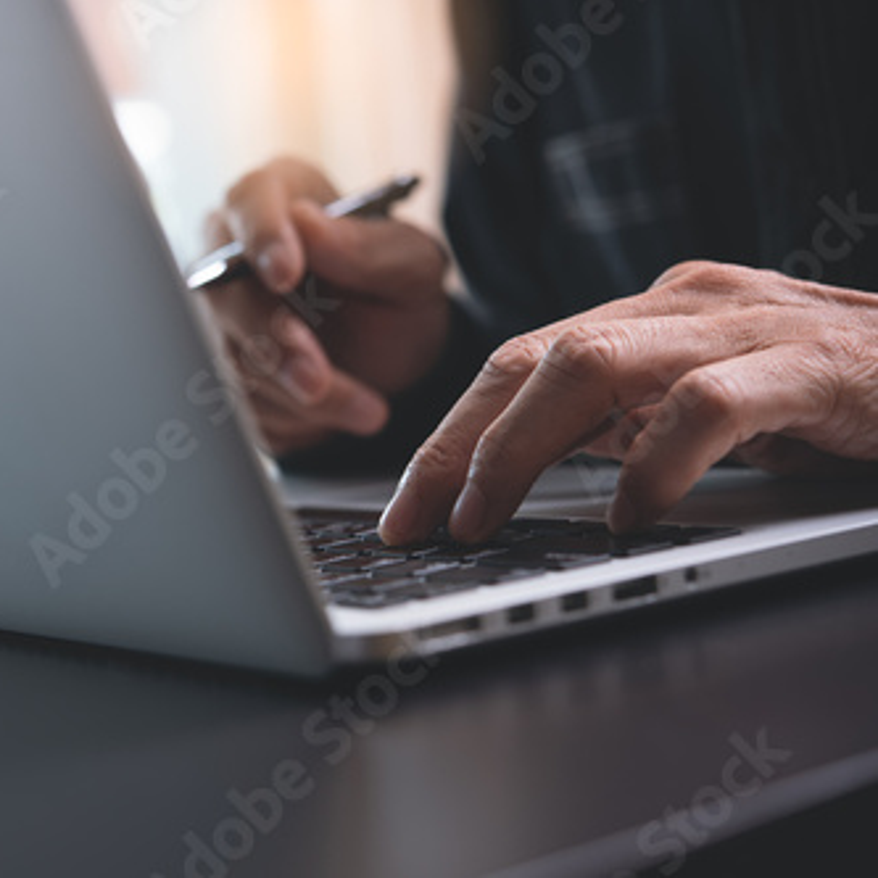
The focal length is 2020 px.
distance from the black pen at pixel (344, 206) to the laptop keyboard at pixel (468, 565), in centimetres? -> I get 36.8 cm.
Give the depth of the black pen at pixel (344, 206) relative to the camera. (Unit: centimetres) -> It's about 87.7 cm away.
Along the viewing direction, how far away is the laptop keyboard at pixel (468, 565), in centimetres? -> Somewhere near 53.4 cm.
